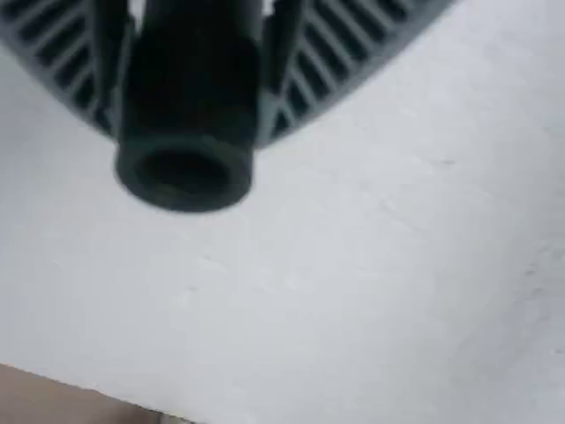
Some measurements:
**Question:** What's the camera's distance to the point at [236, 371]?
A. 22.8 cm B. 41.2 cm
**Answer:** A

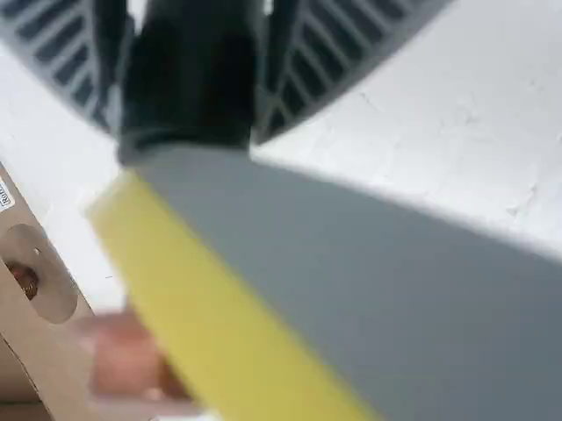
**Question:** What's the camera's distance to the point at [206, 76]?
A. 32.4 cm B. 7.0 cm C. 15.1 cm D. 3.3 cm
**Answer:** B

